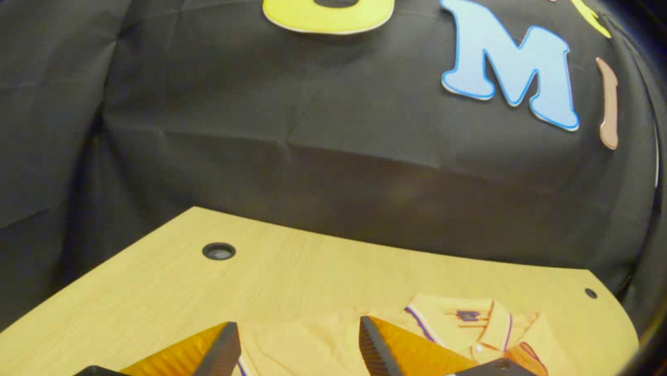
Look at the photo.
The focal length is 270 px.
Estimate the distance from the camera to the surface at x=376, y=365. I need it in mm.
94 millimetres
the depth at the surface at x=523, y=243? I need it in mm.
529 millimetres
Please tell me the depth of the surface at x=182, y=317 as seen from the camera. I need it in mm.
235 millimetres
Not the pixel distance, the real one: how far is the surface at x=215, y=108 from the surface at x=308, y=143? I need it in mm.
239 millimetres
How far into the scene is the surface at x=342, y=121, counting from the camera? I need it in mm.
511 millimetres
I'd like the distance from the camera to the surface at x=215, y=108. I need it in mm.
533 millimetres
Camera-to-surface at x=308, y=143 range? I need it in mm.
528 millimetres
